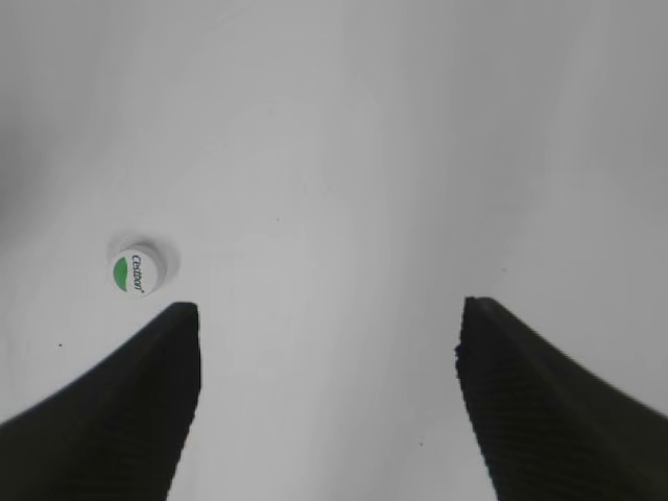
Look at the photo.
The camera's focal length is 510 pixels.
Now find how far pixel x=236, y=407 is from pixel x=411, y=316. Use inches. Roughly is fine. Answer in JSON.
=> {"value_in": 5}
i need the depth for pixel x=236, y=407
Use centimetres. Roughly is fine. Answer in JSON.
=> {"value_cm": 33}
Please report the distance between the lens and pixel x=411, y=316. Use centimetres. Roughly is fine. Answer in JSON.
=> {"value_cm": 32}
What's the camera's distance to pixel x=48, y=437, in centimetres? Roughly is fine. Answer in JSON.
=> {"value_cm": 7}
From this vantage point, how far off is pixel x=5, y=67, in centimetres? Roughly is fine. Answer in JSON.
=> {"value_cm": 30}
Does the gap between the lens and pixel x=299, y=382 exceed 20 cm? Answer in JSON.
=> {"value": true}
